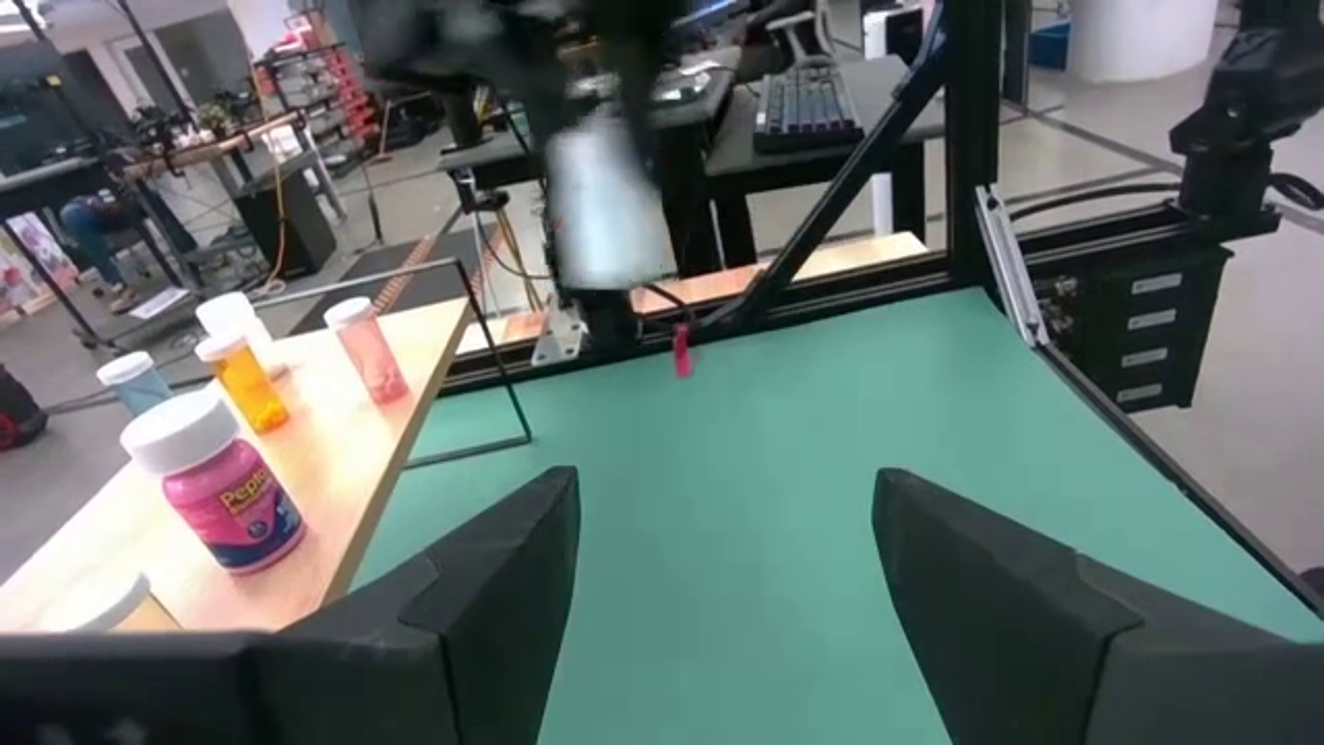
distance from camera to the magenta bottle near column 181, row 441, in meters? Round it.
0.27 m

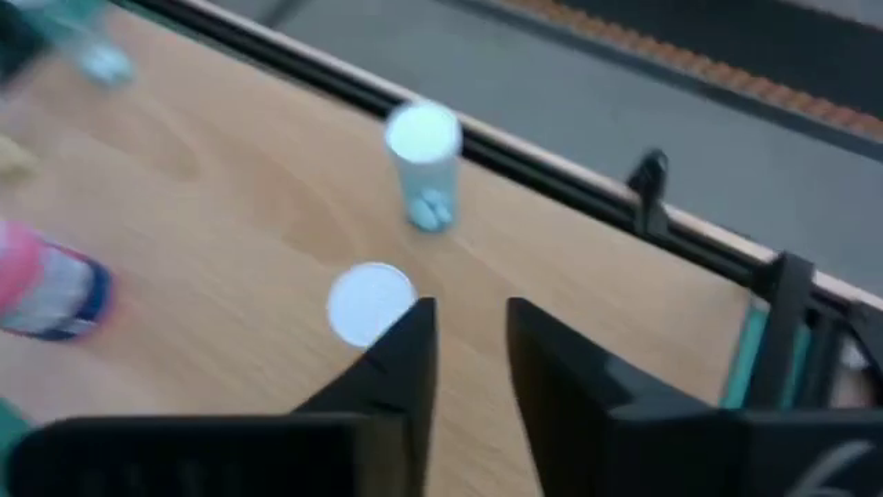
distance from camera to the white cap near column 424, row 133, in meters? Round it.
0.16 m

